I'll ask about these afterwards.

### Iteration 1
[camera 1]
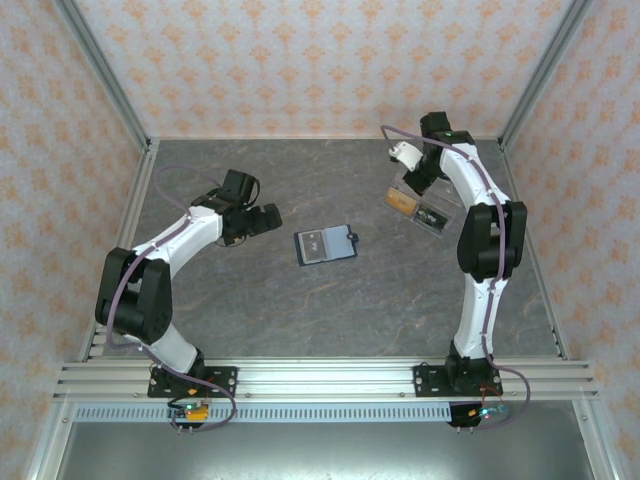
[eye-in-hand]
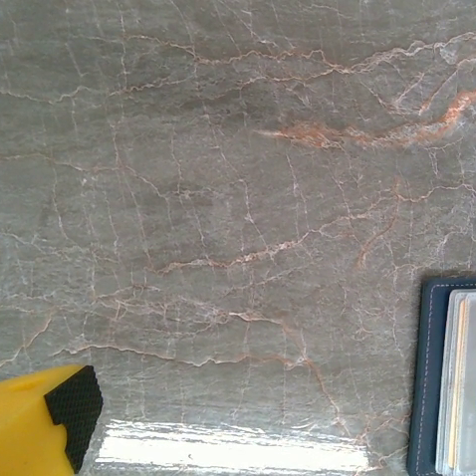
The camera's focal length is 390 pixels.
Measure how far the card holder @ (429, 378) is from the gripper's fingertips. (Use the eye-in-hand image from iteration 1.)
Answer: 12.7cm

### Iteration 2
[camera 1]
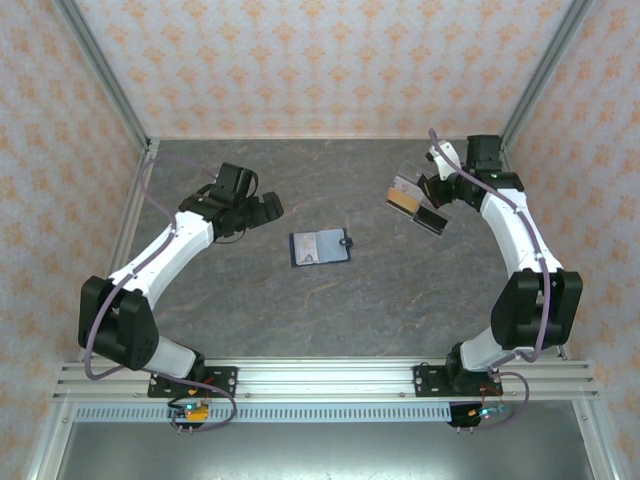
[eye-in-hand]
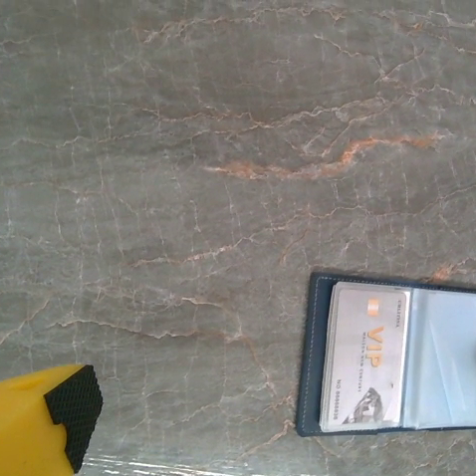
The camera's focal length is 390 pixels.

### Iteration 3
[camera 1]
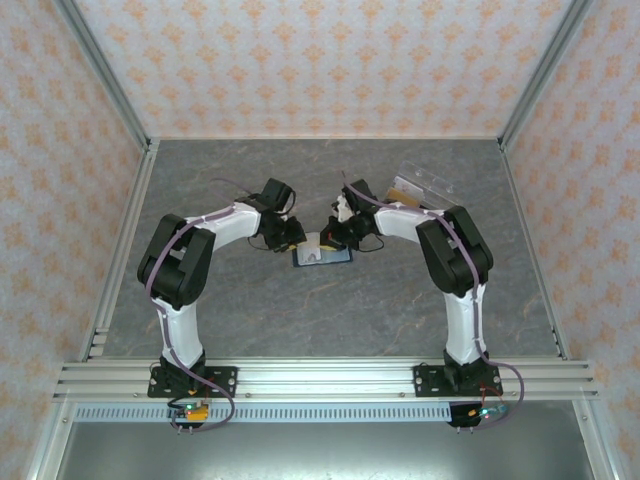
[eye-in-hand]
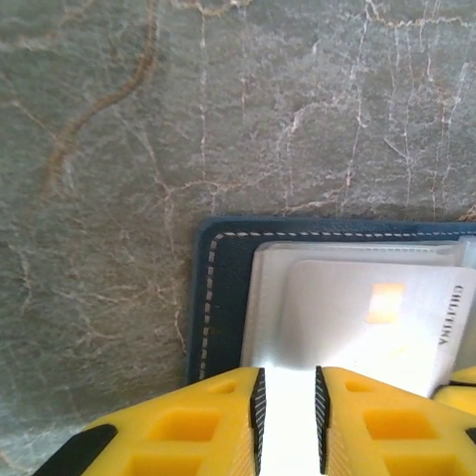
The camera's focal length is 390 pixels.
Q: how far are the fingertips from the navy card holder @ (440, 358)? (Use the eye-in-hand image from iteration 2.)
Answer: 21.7cm
